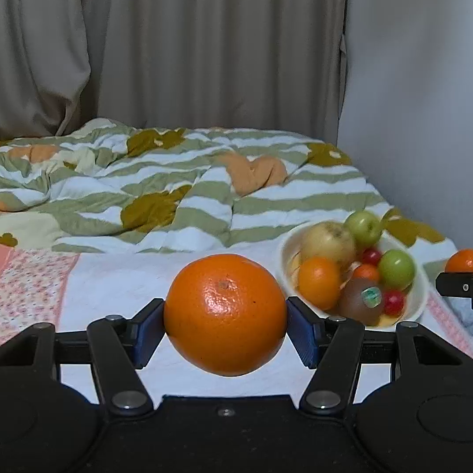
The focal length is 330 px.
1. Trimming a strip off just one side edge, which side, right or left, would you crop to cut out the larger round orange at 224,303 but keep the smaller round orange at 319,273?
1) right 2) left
2)
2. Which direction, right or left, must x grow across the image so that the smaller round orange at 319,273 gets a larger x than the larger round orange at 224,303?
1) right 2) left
1)
